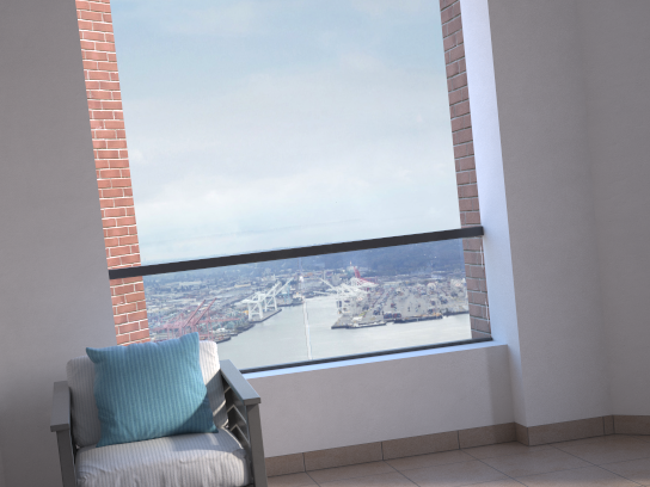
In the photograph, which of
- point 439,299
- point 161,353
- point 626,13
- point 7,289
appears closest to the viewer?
point 161,353

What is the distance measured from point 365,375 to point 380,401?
16 cm

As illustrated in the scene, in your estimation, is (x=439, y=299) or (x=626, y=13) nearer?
(x=626, y=13)

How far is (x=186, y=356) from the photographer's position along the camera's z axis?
173 inches

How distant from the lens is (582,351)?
17.6 ft

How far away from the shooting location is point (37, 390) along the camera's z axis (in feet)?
15.6

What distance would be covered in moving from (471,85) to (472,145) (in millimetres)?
305

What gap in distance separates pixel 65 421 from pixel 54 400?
40cm

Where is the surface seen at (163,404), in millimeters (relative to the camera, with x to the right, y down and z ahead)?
(-664, 660, 4286)

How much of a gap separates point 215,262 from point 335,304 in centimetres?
66

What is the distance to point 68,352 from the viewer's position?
4.79 m

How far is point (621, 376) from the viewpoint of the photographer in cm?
537

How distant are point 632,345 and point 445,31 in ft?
6.29

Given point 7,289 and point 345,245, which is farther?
point 345,245

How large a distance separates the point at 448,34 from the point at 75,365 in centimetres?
271

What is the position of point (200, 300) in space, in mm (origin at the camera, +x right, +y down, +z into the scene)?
(-626, 285, 5279)

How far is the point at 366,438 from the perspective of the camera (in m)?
5.27

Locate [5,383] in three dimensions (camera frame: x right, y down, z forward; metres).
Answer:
(-1.46, 0.64, 4.73)

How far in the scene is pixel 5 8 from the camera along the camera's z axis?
15.5 ft

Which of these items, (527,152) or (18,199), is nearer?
(18,199)

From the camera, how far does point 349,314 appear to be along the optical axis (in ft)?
17.9

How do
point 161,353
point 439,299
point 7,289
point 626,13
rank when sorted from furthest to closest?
point 439,299, point 626,13, point 7,289, point 161,353

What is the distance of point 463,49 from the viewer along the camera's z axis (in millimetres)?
5615
